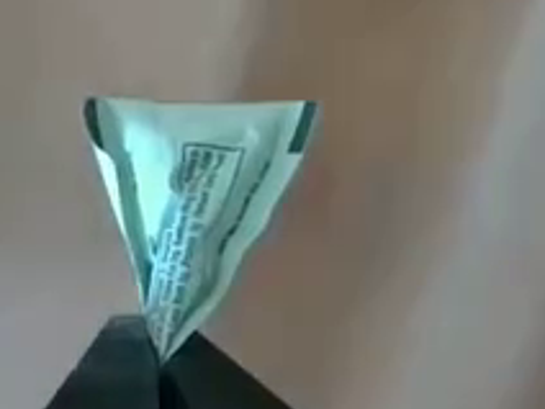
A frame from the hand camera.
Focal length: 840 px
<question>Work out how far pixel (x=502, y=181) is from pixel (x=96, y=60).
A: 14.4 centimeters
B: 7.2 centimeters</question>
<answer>B</answer>
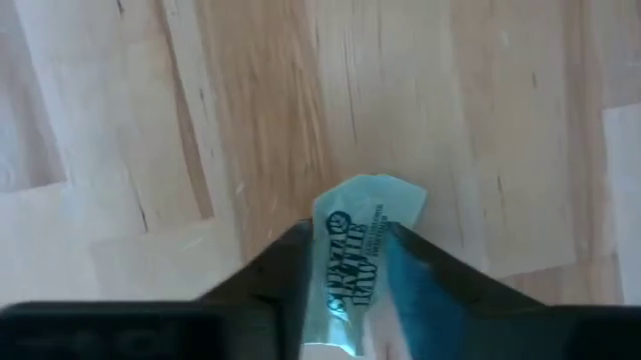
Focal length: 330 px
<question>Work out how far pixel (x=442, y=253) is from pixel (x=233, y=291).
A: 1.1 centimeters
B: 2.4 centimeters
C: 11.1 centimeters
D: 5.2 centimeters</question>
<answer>D</answer>
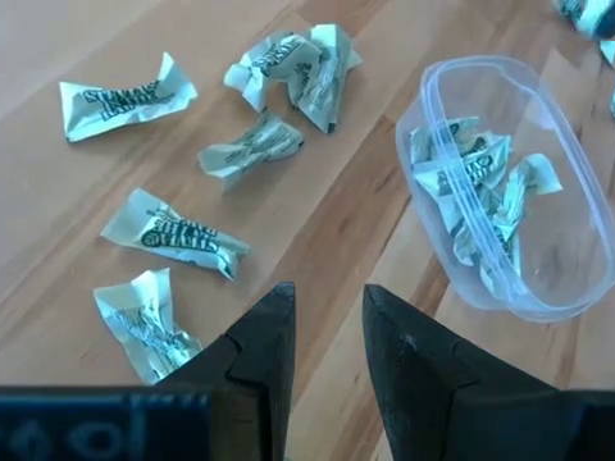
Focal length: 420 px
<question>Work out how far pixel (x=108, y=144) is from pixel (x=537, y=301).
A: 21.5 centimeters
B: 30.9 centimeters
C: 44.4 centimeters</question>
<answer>A</answer>
